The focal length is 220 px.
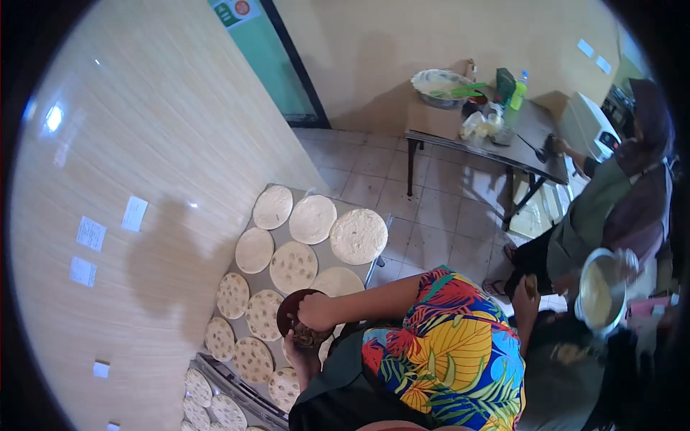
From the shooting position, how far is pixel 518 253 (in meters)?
1.17

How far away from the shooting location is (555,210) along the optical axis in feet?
3.55

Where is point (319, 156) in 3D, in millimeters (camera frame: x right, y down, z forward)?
(-272, -637, 1915)

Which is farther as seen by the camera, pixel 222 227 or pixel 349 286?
pixel 222 227

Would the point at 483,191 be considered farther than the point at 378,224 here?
Yes

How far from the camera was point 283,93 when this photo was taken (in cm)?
175.9

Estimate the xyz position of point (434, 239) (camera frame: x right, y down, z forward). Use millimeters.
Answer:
(576, 89, 1411)

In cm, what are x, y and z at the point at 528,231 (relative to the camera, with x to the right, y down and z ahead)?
(127.1, 3.4, 119.1)

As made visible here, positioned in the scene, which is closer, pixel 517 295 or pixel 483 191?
pixel 517 295

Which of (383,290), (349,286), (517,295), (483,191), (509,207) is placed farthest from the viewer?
(483,191)

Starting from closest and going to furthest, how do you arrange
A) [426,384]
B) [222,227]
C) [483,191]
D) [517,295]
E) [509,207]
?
[426,384] < [517,295] < [222,227] < [509,207] < [483,191]

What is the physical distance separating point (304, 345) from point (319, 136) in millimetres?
1910

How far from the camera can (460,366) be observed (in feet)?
0.40

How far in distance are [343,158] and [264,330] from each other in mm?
1510

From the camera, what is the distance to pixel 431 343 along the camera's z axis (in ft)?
0.51

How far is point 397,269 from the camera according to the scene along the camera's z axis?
1.40m

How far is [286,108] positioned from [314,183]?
1.19 metres

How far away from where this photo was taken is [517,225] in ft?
4.03

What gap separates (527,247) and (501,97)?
987mm

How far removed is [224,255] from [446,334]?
973 mm

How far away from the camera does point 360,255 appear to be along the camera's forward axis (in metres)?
0.74

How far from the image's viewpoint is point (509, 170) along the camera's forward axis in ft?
4.34

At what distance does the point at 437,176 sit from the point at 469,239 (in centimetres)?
51.5
